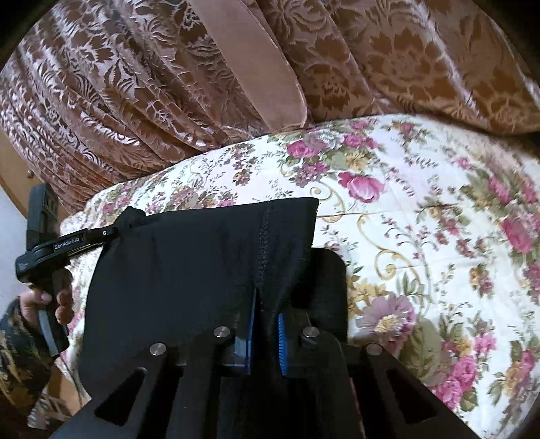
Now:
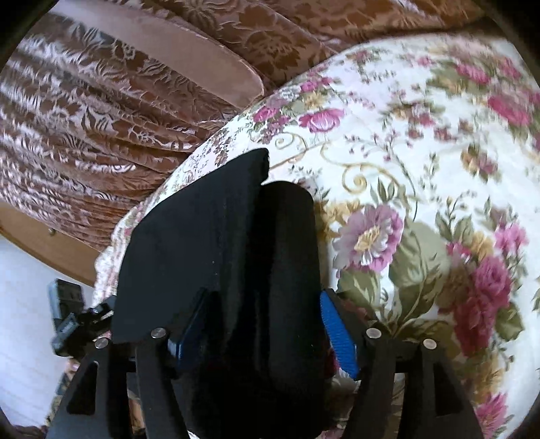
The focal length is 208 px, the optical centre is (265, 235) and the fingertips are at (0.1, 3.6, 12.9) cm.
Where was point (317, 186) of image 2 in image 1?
[351, 259]
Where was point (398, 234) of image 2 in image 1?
[410, 325]
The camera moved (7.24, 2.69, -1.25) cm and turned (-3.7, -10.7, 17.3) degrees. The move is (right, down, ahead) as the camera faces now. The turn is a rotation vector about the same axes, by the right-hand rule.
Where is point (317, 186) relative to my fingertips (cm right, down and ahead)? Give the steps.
In image 1: (351, 259)
Lens distortion: small
Corrected for the turn = (351, 259) rotated by (3.7, 10.7, -17.3) degrees = (402, 212)
Shift in x = 402 - 317 = 85 px
Pixels from centre = 402 - 265 = 137 px
Depth = (focal length · move right - pixels from centre · move ahead) / shift = (208 · 7.24 - 137 · (-1.25)) / 85 = (1505.92 - (-171.25)) / 85 = 1677.17 / 85 = 19.7 cm
Right of the camera ≈ 5.2 cm
Down from the camera ≈ -4.9 cm
From the fingertips = (right, down, depth) - fingertips = (5.2, -4.9, 19.7) - (0.1, 3.6, 12.9) = (5.1, -8.5, 6.8) cm
Is that point where the fingertips would close? no
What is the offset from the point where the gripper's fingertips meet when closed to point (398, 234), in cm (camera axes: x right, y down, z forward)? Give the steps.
In image 1: (410, 325)
Lens distortion: too large to triangulate
Depth ≈ 12.4 cm
Right of the camera ≈ 9.3 cm
Down from the camera ≈ -0.1 cm
From the fingertips = (right, down, depth) - fingertips = (9.3, -0.1, 12.4) - (0.1, 3.6, 12.9) = (9.2, -3.7, -0.5) cm
Is that point where the fingertips would close? no
